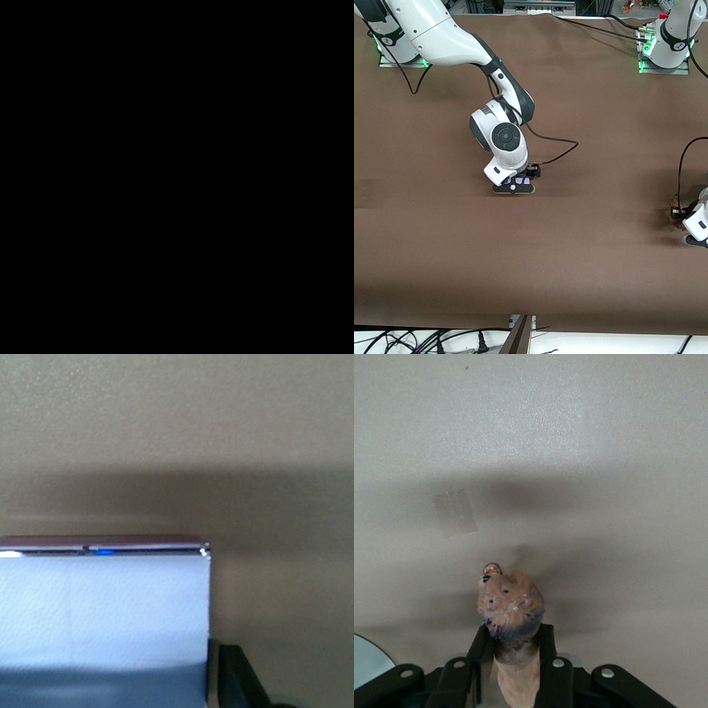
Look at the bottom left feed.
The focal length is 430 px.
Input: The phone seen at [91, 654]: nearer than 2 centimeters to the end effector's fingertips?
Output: no
